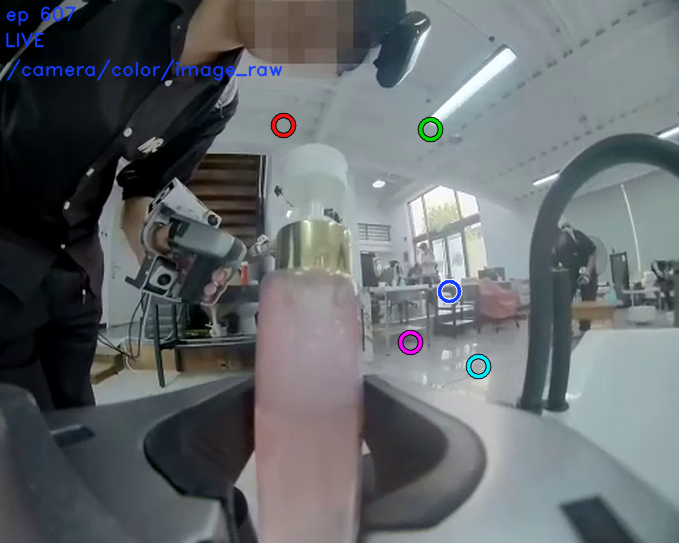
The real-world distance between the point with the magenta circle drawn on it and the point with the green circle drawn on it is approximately 295cm.
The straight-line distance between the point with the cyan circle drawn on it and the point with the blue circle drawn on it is 137cm.
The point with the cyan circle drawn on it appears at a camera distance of 169cm.
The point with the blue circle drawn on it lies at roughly 290cm from the camera.
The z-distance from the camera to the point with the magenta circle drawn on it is 271cm.
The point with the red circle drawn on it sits 233cm from the camera.
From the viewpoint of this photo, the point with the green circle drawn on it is 257cm away.
